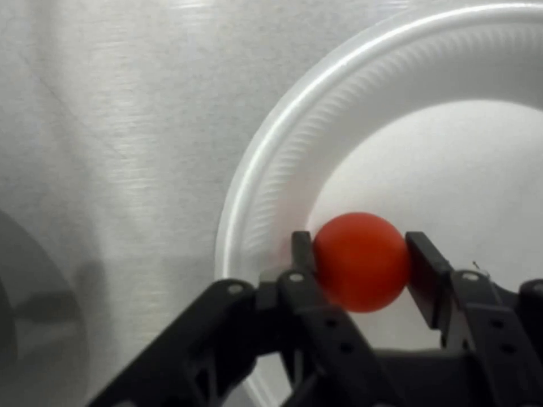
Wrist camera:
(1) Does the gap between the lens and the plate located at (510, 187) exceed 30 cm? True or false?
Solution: false
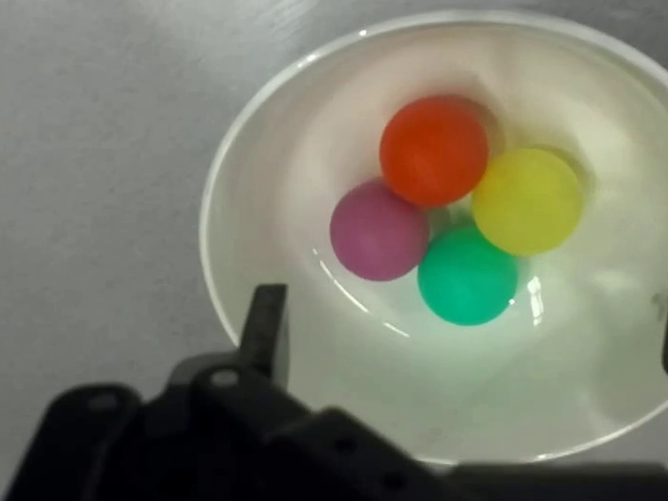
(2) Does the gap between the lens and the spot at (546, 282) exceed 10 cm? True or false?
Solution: true
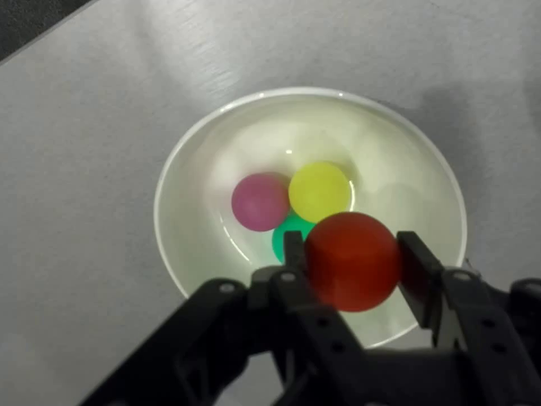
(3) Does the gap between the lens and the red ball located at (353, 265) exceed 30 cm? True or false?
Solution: false
